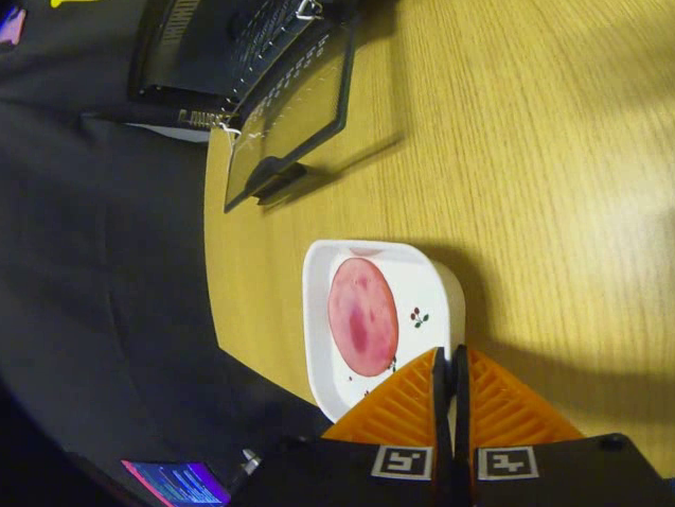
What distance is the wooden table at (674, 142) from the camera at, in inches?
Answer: 3.0 inches
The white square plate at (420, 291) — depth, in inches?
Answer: 7.0 inches
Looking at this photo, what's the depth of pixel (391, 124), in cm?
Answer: 21.2 centimetres
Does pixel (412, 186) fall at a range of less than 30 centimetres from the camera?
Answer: yes
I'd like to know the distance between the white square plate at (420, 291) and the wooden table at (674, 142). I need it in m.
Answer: 0.145 metres
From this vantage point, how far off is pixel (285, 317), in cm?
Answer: 40.1 centimetres
